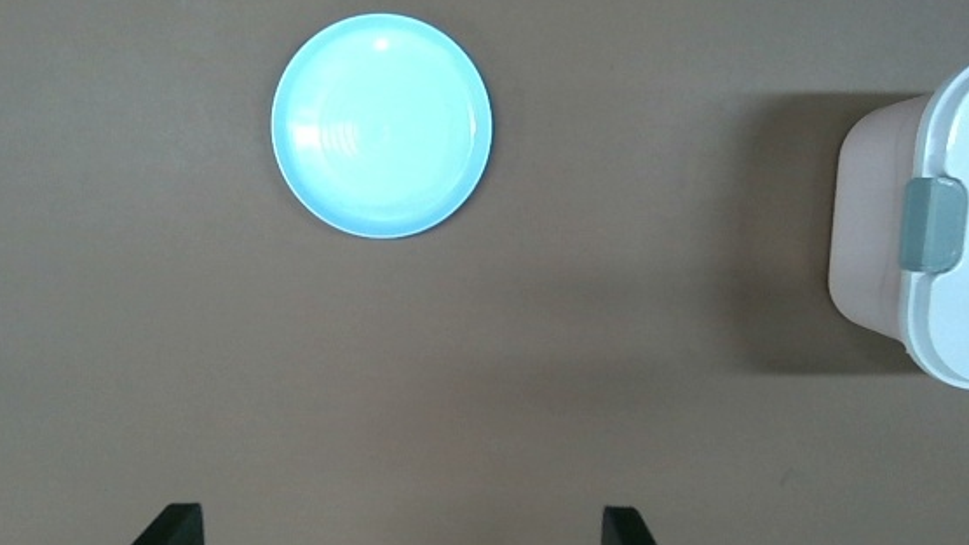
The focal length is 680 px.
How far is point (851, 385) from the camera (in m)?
0.636
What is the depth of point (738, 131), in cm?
59.9
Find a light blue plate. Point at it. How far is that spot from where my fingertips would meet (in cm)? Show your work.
Where the fingertips would meet: at (402, 544), depth ≈ 16.4 cm
Light blue plate: at (382, 124), depth ≈ 57.9 cm
Forward = object depth - fingertip depth = 57.9 - 16.4 = 41.5 cm
Right of the fingertips ≈ -4.3 cm
Down from the fingertips ≈ -20.4 cm
Distance = sqrt(forward^2 + right^2 + down^2) = sqrt(41.5^2 + (-4.3)^2 + (-20.4)^2) = 46.4 cm
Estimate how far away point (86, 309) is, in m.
0.596
